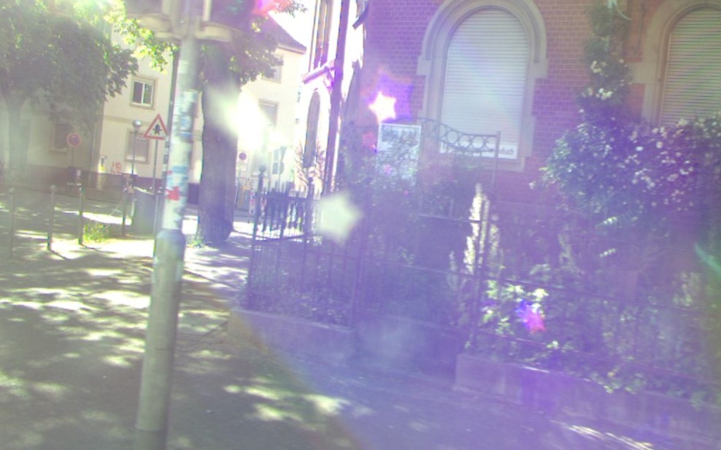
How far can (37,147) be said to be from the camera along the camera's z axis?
46.3m

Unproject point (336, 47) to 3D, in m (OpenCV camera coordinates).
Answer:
(-0.68, -5.26, 23.75)

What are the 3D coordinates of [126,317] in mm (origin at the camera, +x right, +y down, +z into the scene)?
(-2318, 890, 7883)

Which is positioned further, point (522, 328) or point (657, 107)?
point (657, 107)

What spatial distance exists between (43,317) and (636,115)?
811 centimetres

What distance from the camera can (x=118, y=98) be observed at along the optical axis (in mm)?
43963

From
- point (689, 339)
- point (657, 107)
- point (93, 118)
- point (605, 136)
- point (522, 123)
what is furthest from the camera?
point (93, 118)

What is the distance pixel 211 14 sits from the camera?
386 cm

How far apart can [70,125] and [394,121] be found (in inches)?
1520

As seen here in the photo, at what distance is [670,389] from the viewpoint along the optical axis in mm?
5153

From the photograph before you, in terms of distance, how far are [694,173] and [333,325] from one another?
13.9 feet

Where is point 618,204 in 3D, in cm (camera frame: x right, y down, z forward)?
(300, -22, 868)

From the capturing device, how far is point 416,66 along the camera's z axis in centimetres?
1249

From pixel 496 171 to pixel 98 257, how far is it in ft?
23.0

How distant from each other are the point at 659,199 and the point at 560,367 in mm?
3507

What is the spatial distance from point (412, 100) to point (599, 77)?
4.01 meters

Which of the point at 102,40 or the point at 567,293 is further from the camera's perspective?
the point at 102,40

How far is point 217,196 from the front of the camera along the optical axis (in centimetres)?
1626

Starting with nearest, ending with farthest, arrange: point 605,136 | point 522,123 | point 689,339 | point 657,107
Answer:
point 689,339 < point 605,136 < point 657,107 < point 522,123

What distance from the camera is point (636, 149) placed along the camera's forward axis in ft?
29.0

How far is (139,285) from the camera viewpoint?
33.1 feet

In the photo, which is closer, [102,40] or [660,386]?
[660,386]

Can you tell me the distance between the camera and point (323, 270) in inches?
294
